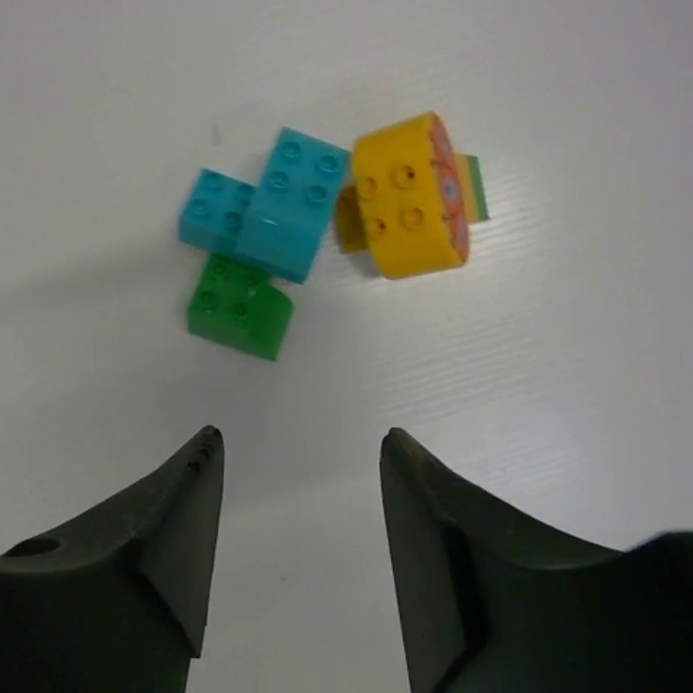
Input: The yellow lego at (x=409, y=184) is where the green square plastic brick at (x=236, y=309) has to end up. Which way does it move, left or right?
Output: right
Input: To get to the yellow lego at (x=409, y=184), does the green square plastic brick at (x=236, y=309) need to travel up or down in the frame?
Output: up
